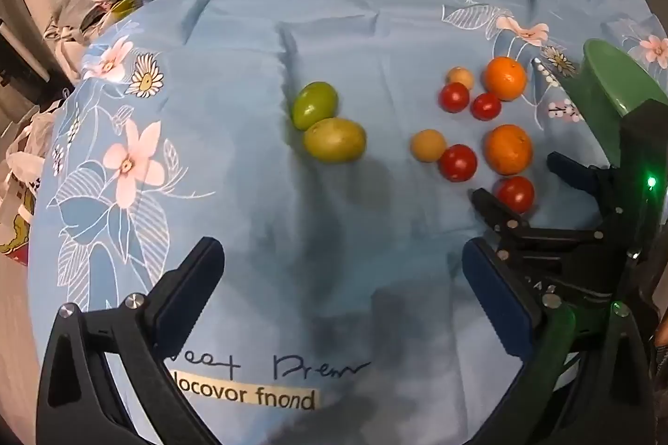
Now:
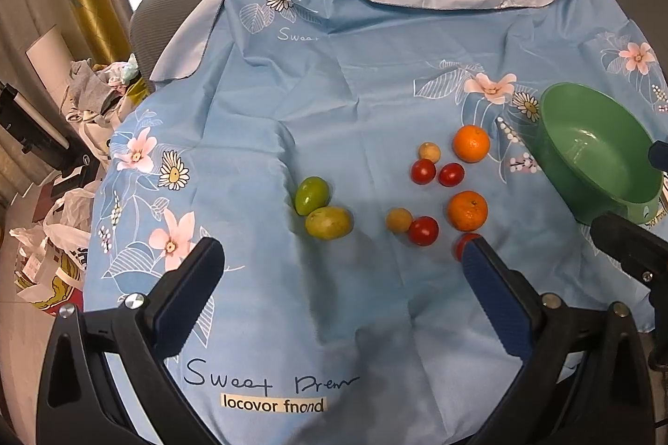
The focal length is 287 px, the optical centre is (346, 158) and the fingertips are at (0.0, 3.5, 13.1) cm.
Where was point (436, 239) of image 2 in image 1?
[474, 175]
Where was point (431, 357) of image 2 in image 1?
[468, 332]
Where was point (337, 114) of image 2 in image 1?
[353, 23]
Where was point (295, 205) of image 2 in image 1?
[292, 115]
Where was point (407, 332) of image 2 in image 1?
[443, 297]
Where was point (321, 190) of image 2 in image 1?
[328, 98]
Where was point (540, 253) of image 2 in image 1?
[588, 211]
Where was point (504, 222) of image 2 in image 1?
[545, 171]
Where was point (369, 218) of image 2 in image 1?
[387, 141]
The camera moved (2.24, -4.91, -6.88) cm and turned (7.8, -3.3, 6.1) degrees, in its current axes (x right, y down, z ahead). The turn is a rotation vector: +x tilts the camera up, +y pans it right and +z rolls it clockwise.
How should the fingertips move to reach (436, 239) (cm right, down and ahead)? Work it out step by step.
Same point in image 1: (474, 175)
Lens distortion: small
Without the rotation = (474, 175) rotated by (-7.8, 3.3, -6.1) degrees = (500, 200)
Shift in x = 500 - 436 = 64 px
Pixels from centre = 500 - 346 = 154 px
Depth = (focal length * move right - pixels from centre * move ahead) / shift = (287 * 2.24 - 154 * (-6.88)) / 64 = (642.88 - (-1059.52)) / 64 = 1702.4 / 64 = 26.6 cm
Right of the camera: about 8.9 cm
Down from the camera: about 8.0 cm
Offset = (right, down, depth) - fingertips = (8.9, 8.0, 26.6) - (0.0, 3.5, 13.1) = (8.9, 4.5, 13.5) cm
Would closing now pinch that exact spot? no
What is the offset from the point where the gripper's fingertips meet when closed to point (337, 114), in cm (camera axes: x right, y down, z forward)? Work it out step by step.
Same point in image 1: (353, 23)
Lens distortion: too large to triangulate
Depth by eye: about 37.5 cm
Right of the camera: about -1.2 cm
Down from the camera: about -5.9 cm
Offset = (right, down, depth) - fingertips = (-1.2, -5.9, 37.5) - (0.0, 3.5, 13.1) = (-1.2, -9.4, 24.4) cm
Would closing now pinch that exact spot? no
